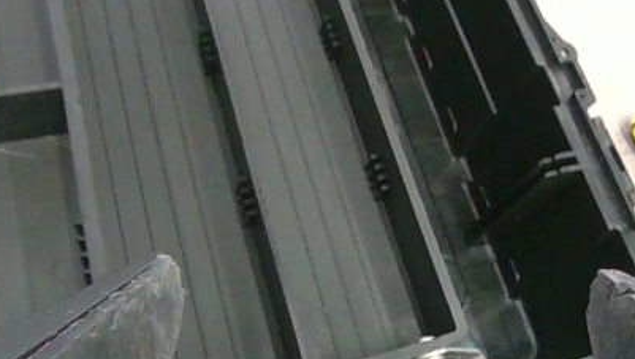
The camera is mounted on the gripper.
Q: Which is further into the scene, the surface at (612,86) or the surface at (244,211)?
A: surface at (612,86)
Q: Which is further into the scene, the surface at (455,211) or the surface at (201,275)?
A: surface at (455,211)
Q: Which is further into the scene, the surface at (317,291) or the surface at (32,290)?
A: surface at (317,291)
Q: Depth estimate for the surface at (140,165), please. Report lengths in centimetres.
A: 26.4
